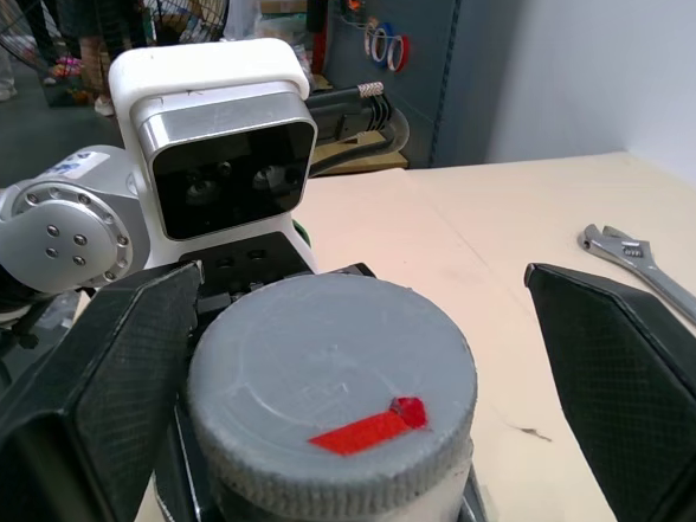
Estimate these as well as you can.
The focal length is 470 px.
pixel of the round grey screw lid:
332,392
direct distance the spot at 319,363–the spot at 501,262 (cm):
43.2
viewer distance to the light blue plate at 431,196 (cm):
no light blue plate in view
